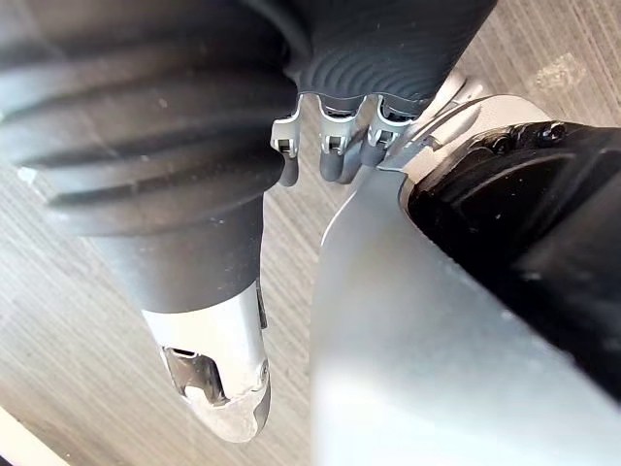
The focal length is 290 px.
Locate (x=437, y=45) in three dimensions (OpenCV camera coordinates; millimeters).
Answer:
(29, -42, 63)

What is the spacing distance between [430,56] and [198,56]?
54mm

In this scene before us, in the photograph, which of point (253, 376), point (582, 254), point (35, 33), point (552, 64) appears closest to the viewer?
point (35, 33)

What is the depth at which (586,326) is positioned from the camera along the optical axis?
0.228 feet

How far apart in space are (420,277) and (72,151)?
0.06m

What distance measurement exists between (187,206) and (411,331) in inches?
2.10

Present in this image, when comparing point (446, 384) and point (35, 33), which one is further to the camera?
point (446, 384)

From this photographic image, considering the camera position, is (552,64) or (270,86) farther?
(552,64)

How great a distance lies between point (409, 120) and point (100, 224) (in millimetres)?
119

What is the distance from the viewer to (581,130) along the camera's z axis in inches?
4.95

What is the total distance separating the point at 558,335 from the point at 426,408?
39mm

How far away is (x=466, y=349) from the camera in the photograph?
68mm

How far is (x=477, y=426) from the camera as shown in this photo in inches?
2.31

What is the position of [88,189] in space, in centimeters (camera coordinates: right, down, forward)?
(-2.9, -0.7, 4.0)

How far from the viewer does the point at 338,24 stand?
5.4 centimetres

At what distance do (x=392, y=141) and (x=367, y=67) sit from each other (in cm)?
7.7

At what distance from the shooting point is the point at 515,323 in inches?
2.64

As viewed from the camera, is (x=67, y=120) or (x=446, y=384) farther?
(x=446, y=384)

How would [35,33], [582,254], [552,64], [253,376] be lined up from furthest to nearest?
[552,64] > [582,254] > [253,376] > [35,33]

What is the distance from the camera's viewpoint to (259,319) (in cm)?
6.3

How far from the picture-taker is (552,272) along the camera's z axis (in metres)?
0.09

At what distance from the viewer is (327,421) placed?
0.191ft

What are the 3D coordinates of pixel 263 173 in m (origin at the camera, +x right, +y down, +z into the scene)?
(-0.007, -0.012, 0.051)
